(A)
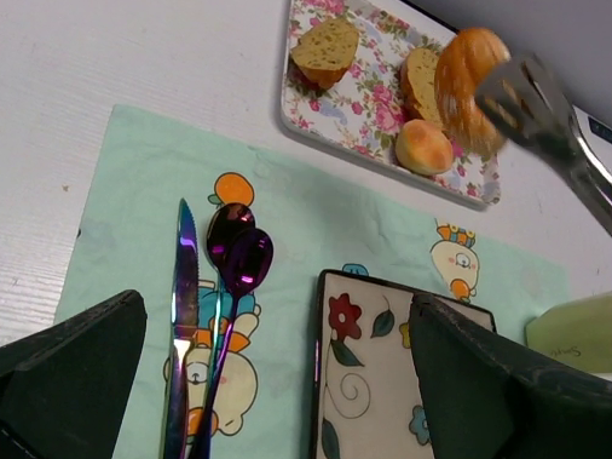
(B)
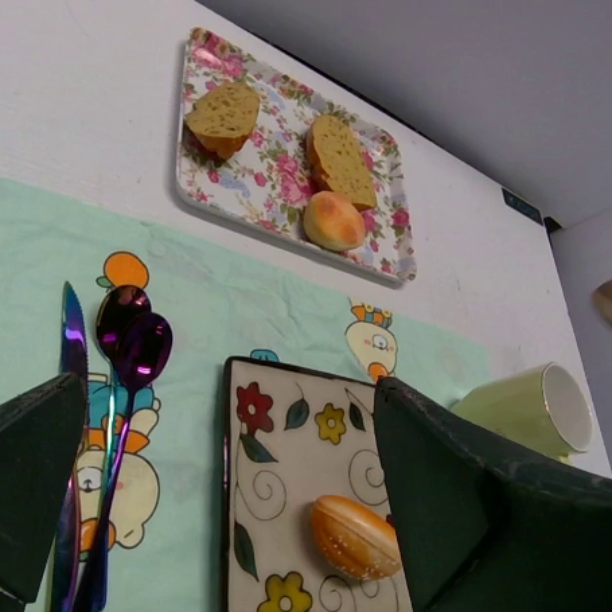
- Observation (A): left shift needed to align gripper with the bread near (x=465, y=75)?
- no
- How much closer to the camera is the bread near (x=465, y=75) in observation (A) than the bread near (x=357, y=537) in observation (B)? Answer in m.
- 0.057 m
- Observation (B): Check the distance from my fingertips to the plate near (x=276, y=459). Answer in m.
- 0.274 m
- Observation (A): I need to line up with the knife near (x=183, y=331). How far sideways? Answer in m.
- 0.075 m to the left
